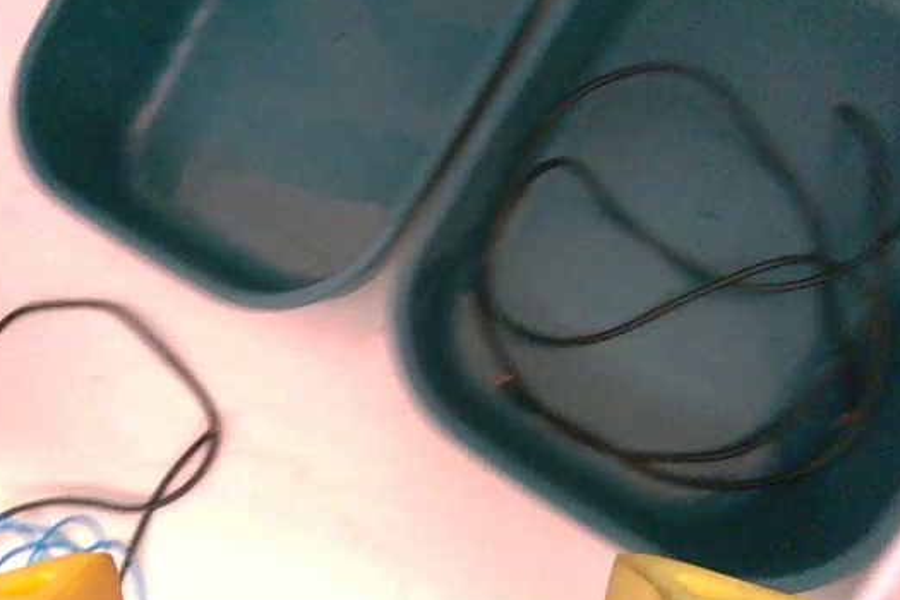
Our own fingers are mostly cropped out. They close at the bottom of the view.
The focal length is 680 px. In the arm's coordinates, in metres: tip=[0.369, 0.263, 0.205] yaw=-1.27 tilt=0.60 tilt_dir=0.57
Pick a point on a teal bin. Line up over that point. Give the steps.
Teal bin: pixel (249, 103)
Where the gripper would land: (444, 476)
Offset right in the picture: about -0.086 m
Offset up in the picture: about 0.166 m
Picture right, in the arm's axes = (cos(yaw), sin(yaw)) = (cos(-1.27), sin(-1.27)) = (0.296, -0.955)
Picture up, in the arm's axes = (-sin(yaw), cos(yaw)) = (0.955, 0.296)
Move = offset right * picture right + offset up * picture up = -0.086 * (0.296, -0.955) + 0.166 * (0.955, 0.296) = (0.133, 0.131) m
Goal = tip + move = (0.369, 0.263) + (0.133, 0.131) = (0.502, 0.394) m
Length of the move = sqrt(0.133^2 + 0.131^2) = 0.187 m
Lined up before the move (within 0.02 m)? 0.187 >= 0.02, so no
